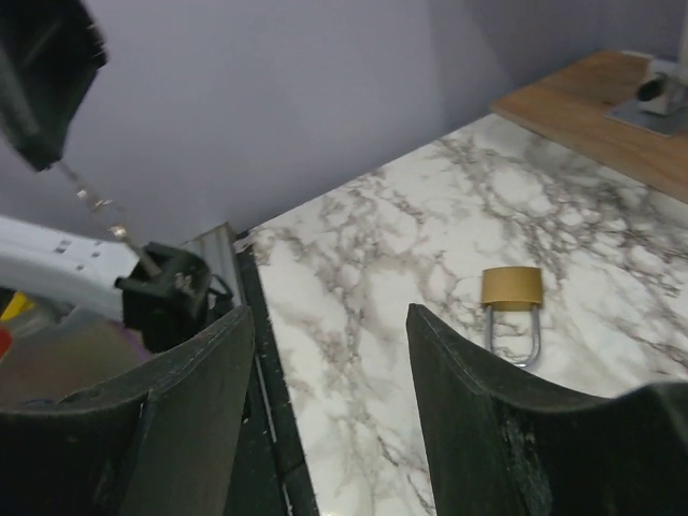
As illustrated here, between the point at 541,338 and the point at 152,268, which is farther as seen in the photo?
the point at 152,268

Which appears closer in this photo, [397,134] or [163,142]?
[163,142]

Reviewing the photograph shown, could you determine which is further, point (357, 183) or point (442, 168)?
point (357, 183)

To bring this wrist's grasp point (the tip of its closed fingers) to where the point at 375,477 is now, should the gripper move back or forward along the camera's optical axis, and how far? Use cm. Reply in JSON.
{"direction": "forward", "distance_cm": 18.6}

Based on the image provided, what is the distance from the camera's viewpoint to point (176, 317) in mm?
397

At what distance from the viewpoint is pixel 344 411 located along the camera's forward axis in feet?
1.275

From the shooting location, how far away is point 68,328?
2.115 feet

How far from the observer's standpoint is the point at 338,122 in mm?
684

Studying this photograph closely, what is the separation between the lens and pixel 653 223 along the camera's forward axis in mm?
428

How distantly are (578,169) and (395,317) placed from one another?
308 mm

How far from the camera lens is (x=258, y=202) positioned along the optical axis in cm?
72.2

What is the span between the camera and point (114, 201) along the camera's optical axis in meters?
0.640

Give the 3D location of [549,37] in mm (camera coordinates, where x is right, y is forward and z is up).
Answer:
(347, 712, 381)

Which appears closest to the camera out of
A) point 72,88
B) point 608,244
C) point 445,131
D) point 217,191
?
point 72,88

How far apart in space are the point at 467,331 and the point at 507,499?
355mm

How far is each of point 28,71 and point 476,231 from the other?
44.3 centimetres

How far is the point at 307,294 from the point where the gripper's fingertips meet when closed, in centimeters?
37.9

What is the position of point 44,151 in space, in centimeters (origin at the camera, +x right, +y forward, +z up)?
(-11.4, 15.7, 4.1)

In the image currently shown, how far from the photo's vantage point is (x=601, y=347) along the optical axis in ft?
1.152

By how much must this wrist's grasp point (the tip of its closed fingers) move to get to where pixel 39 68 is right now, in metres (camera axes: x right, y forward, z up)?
(-0.123, 0.026, 0.100)

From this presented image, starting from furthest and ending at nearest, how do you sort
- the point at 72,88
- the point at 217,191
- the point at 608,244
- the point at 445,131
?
the point at 445,131
the point at 217,191
the point at 608,244
the point at 72,88

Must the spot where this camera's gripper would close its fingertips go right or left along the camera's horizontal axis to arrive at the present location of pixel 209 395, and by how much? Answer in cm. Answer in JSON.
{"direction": "left", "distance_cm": 2.6}

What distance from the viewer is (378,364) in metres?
0.413

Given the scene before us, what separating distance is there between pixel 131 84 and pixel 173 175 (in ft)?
0.458

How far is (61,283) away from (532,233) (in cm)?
48.3

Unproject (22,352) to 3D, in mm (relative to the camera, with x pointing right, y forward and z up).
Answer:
(-495, 635, -140)

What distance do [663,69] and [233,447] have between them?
0.620 metres
